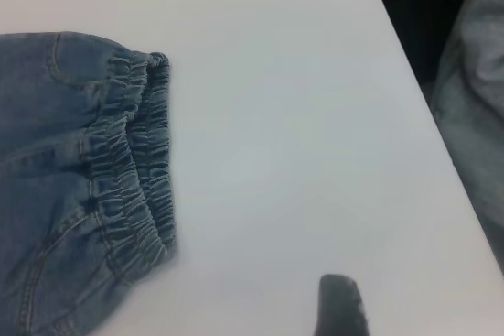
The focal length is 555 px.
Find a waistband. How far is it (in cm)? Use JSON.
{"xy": [136, 159], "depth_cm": 49.4}
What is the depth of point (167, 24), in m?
0.596
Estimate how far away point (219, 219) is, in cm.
46.4
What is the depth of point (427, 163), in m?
0.469
